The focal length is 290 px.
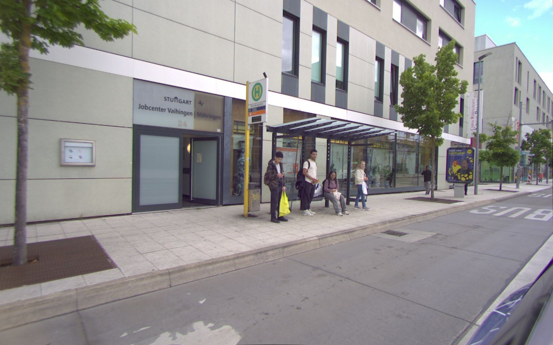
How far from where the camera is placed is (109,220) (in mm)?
6647

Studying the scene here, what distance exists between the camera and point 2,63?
3678 mm

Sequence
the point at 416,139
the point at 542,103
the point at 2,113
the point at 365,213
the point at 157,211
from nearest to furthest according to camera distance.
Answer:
the point at 2,113 → the point at 157,211 → the point at 365,213 → the point at 416,139 → the point at 542,103

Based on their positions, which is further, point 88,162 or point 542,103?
point 542,103

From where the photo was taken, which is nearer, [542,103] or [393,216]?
[393,216]

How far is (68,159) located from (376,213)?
8.07 m

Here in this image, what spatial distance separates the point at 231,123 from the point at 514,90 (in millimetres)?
39798

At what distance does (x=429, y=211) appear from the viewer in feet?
30.0

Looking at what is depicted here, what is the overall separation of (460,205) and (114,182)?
11934 mm

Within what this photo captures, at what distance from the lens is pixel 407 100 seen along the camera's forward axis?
1316 centimetres

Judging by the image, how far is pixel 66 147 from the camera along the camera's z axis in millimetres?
6401

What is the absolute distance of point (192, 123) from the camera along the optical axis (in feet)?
27.3

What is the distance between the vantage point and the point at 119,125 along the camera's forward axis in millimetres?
7062

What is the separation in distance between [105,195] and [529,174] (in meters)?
52.5

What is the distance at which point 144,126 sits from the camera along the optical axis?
7.45m

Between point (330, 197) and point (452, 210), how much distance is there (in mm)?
5174

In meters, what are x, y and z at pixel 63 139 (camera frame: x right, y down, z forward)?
(-4.63, -0.63, 6.34)

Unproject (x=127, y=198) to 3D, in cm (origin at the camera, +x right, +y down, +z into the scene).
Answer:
(-367, 71, 723)

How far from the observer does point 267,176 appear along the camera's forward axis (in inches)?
274

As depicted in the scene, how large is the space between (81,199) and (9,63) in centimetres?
366

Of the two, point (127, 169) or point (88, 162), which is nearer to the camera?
point (88, 162)

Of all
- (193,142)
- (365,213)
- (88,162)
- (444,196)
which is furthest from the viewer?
(444,196)

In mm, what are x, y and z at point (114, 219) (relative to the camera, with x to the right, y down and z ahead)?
(-3690, 1137, 6672)
